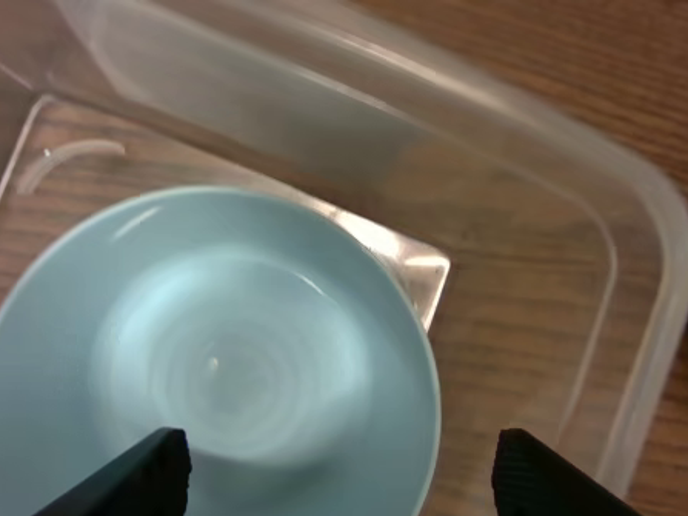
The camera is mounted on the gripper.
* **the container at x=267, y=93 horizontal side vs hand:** left
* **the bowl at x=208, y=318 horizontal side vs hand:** left
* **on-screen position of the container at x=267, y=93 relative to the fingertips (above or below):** above
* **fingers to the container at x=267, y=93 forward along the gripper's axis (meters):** 0.118
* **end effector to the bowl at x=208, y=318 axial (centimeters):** 6.8
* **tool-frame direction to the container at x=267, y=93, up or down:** up
